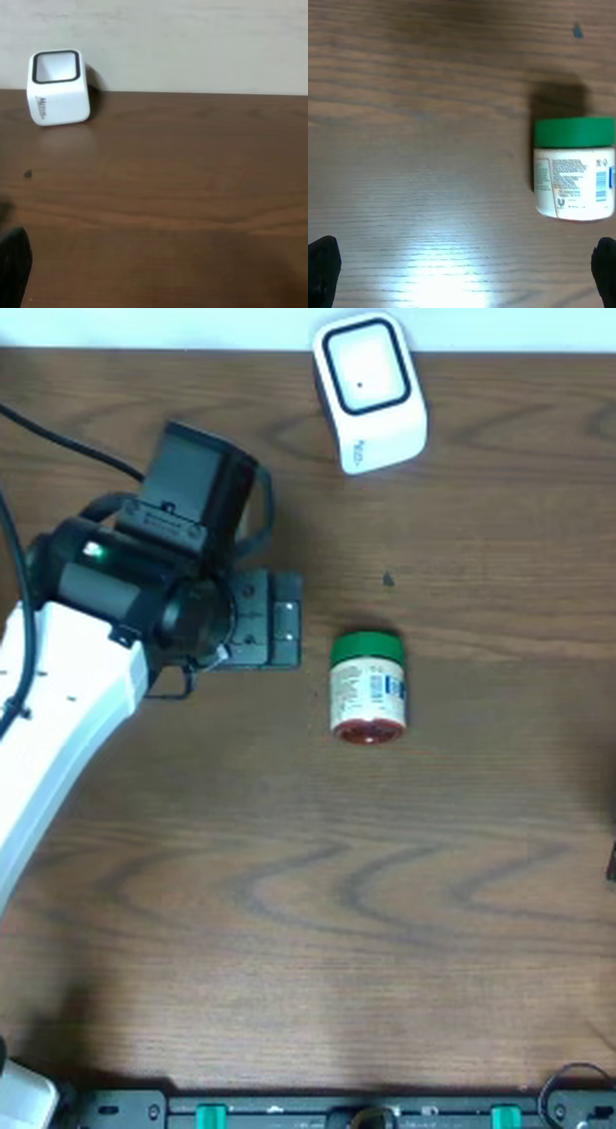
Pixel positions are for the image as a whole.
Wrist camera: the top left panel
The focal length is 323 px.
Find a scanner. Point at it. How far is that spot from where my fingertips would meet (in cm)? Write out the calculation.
Where the fingertips would meet: pixel (187, 255), depth ~ 9.5 cm
Scanner: pixel (59, 86), depth ~ 47.5 cm
Ahead = object depth - fingertip depth = 47.5 - 9.5 = 38.0 cm
Right of the fingertips ~ -19.2 cm
Down from the fingertips ~ -11.0 cm
Total distance = sqrt(ahead**2 + right**2 + down**2) = sqrt(38.0**2 + (-19.2)**2 + (-11.0)**2) = 44.0 cm
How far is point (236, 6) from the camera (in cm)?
52.5
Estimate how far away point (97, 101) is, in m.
0.577
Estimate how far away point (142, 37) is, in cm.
56.2
